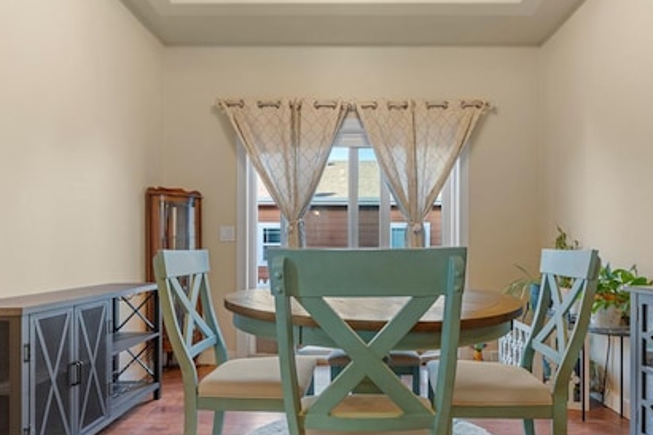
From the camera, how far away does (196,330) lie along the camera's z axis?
343cm

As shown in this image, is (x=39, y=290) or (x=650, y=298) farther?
(x=39, y=290)

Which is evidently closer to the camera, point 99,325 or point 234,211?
point 99,325

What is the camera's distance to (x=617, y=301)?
225cm

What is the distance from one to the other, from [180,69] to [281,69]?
0.81m

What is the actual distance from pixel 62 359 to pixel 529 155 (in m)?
3.47

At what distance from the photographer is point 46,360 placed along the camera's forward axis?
189 cm

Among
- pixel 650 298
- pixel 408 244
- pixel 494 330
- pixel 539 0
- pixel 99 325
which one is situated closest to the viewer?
pixel 494 330

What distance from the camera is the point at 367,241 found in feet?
12.9

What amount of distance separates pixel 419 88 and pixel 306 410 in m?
3.13

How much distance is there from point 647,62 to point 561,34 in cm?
114

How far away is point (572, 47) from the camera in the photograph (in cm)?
326

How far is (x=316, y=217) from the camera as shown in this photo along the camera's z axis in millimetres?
3926

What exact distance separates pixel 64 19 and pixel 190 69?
4.30 feet

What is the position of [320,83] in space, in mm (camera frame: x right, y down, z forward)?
(-32, -1057, 3826)

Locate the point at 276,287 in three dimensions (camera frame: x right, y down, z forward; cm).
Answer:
(-11, 16, 107)

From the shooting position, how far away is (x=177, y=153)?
3.93 metres

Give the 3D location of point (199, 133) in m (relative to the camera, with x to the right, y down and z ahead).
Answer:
(-1.02, -0.67, 3.92)

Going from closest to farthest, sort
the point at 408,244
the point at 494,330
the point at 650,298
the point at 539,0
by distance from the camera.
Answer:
the point at 494,330 < the point at 650,298 < the point at 539,0 < the point at 408,244

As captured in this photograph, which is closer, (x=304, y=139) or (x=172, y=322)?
(x=172, y=322)

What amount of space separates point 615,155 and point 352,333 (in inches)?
93.8

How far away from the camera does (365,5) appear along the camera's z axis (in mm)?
3217

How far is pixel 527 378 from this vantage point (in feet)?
5.30
